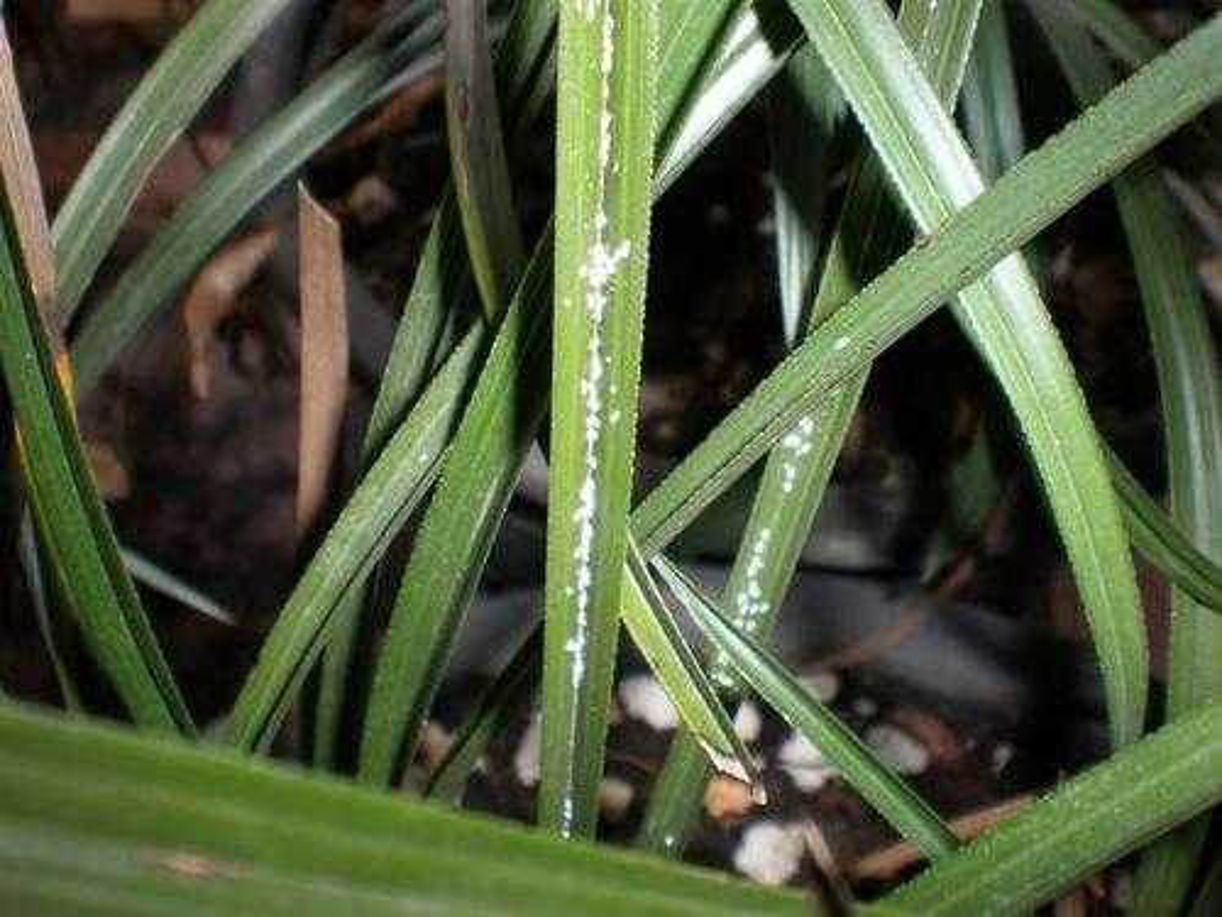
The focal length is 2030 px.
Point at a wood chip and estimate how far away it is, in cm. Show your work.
Pixel: (221, 299)
Edge pixels: (191, 390), (260, 228)
Apparent size = sqrt((260 - 191)**2 + (390 - 228)**2) = 176 px
Physical size ~ 2.2 cm
Depth = focal length * physical size / apparent size = 2030 * 2.2 / 176 = 25.4 cm
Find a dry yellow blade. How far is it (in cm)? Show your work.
Pixel: (321, 355)
Edge pixels: (304, 534), (321, 206)
Apparent size = sqrt((321 - 304)**2 + (534 - 206)**2) = 328 px
Physical size ~ 2.9 cm
Depth = focal length * physical size / apparent size = 2030 * 2.9 / 328 = 17.9 cm
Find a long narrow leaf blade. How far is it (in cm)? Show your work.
Pixel: (815, 722)
Edge pixels: (656, 563), (949, 852)
Apparent size = sqrt((949 - 656)**2 + (852 - 563)**2) = 412 px
Physical size ~ 3.4 cm
Depth = focal length * physical size / apparent size = 2030 * 3.4 / 412 = 16.8 cm
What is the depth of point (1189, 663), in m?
0.179
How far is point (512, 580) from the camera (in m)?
0.260
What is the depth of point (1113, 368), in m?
0.301
